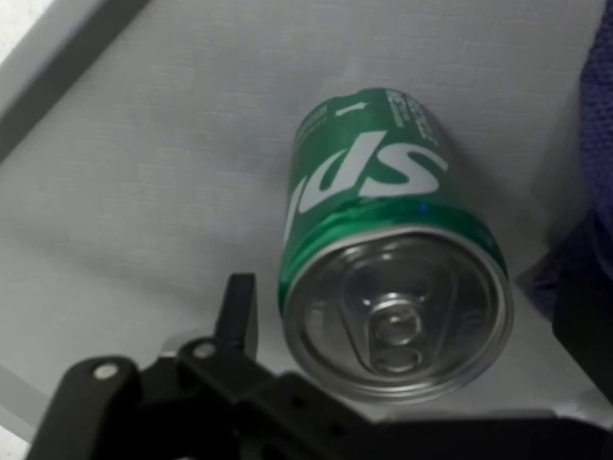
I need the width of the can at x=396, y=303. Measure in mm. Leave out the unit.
49
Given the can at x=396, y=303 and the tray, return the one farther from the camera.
tray
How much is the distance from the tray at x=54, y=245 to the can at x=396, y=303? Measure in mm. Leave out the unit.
178
